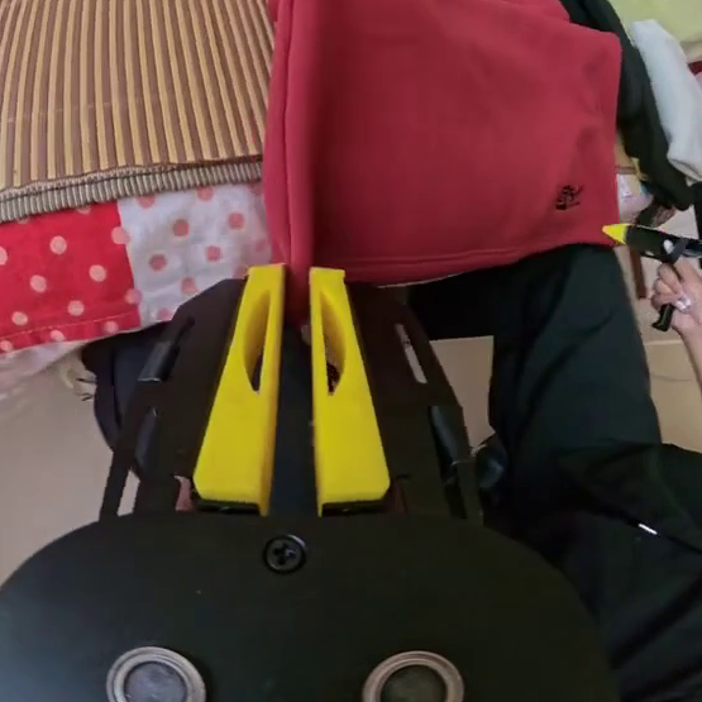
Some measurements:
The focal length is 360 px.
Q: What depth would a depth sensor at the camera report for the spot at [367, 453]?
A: 7.6 cm
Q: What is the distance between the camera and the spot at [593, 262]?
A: 43.6 cm
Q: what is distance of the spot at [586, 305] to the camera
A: 42.9 cm
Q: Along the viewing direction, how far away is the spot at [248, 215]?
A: 16.8 cm
